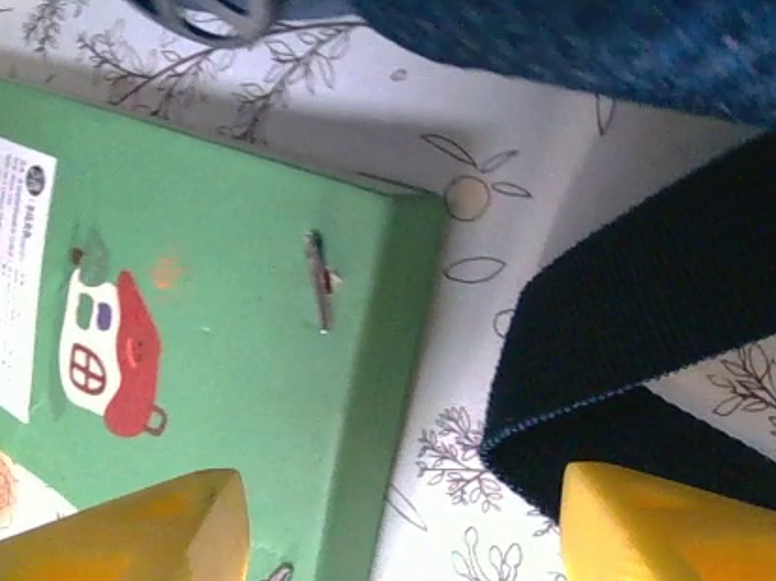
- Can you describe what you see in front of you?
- I'm looking down at a white surface printed with leafy sprigs and flowers. A green box with a red and white house-like picture and a white label lies on the left, and a folded dark strap is on the right. Blue fabric runs along the top, and my yellow gripper tips show at the bottom.
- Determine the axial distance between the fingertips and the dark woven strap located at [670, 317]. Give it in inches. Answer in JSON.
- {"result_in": 0.5}
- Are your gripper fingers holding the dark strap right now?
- No, they're open and empty.
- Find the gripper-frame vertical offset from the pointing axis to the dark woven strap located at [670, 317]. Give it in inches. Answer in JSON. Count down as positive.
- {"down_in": -0.7}
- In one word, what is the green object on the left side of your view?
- Box
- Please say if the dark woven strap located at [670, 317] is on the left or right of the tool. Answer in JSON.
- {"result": "right"}
